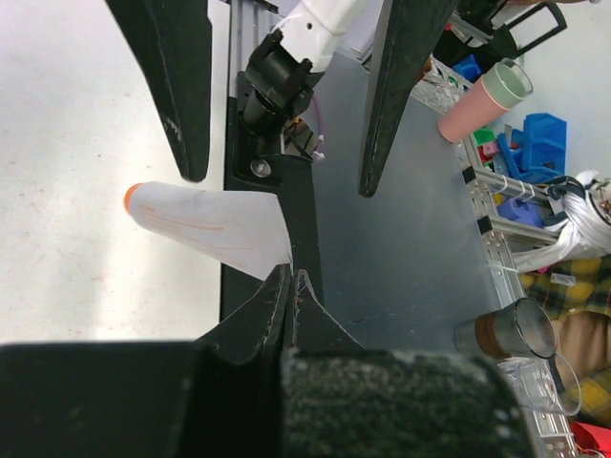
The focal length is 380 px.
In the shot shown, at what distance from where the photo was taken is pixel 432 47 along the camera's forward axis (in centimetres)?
10.0

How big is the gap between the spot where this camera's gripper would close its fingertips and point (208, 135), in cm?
6.3

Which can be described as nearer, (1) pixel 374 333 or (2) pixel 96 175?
(2) pixel 96 175

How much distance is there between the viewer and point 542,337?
502 millimetres

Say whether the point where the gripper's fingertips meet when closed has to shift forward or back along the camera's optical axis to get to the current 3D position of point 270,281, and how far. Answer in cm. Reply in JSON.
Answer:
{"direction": "back", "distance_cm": 2.4}

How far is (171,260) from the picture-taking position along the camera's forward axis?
0.416 metres

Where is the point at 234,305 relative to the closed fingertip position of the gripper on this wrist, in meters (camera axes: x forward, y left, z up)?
(0.279, 0.074, -0.066)

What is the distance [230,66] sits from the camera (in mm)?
590

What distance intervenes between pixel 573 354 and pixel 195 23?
40.12 inches

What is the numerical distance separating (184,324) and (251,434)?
0.357 meters

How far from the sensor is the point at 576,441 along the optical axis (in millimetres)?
629

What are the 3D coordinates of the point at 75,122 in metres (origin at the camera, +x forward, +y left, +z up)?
(0.429, 0.263, 0.128)

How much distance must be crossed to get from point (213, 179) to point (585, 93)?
232.4 centimetres

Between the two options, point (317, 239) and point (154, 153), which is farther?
point (317, 239)

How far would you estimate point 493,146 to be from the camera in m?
2.168

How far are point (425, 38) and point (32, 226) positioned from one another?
40.2cm

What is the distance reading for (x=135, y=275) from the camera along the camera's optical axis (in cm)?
39.1

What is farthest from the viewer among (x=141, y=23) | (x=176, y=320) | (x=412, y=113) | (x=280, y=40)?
(x=412, y=113)

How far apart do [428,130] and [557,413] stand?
0.554 m

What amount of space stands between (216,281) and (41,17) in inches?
15.68

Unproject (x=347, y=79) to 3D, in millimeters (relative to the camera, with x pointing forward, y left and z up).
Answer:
(730, -87, 300)

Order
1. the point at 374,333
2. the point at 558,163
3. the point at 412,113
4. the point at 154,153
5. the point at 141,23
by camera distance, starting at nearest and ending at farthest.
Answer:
1. the point at 141,23
2. the point at 154,153
3. the point at 374,333
4. the point at 412,113
5. the point at 558,163

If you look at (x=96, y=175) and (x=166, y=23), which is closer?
(x=166, y=23)

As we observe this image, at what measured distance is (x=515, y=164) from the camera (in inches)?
80.97

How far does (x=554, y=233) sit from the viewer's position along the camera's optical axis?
0.824 meters

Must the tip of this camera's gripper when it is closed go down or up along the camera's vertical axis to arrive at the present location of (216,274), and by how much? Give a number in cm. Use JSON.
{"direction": "down", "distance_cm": 3.0}

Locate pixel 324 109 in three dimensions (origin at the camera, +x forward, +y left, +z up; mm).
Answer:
(657, -36, 217)
